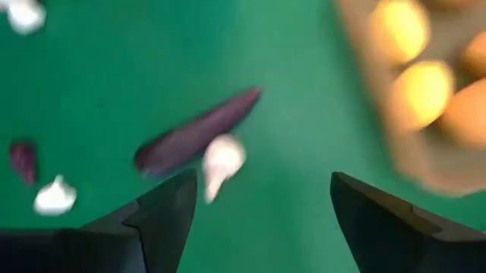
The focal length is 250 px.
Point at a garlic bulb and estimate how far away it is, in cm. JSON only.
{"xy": [225, 155], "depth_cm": 25.0}
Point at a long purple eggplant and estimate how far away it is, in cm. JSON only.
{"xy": [165, 152], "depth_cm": 25.3}
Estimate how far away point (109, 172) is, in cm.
29.8
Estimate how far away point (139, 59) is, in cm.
30.8
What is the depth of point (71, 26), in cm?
32.5
